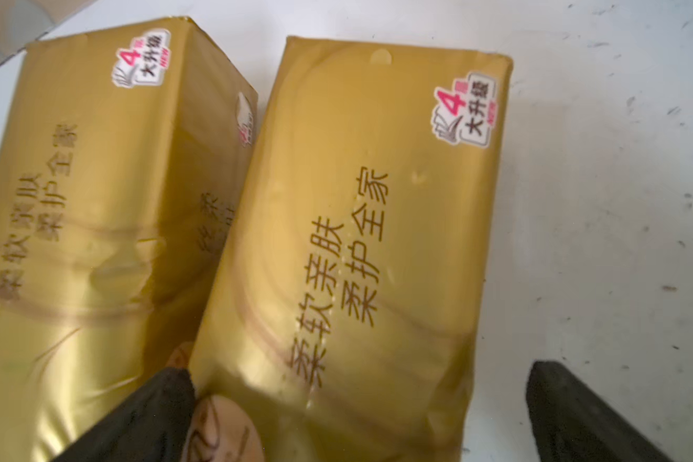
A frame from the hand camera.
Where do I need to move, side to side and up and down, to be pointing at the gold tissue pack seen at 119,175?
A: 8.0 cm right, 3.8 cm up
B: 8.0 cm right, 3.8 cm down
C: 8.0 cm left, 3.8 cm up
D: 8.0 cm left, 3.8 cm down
C
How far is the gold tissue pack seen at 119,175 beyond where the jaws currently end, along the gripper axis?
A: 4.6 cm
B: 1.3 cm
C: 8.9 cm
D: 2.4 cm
A
